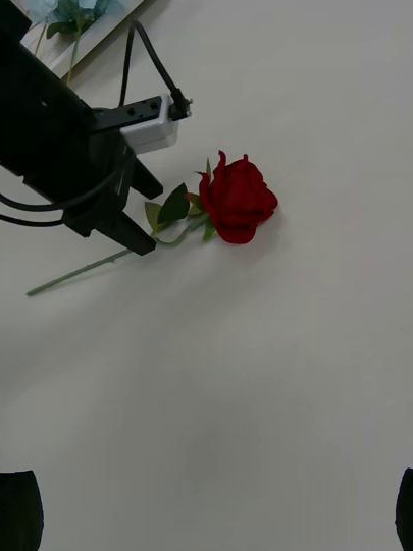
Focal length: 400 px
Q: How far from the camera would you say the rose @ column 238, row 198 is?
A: Somewhere near 15 inches.
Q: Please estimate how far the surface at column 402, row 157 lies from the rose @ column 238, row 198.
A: ~7 inches
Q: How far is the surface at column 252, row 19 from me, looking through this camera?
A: Approximately 22 inches.
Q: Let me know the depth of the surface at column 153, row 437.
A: Looks like 15 inches.
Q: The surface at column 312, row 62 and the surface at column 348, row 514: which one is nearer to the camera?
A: The surface at column 348, row 514 is in front.
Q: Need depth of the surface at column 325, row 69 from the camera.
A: 19 inches or so.
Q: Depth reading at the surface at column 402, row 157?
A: 16 inches.
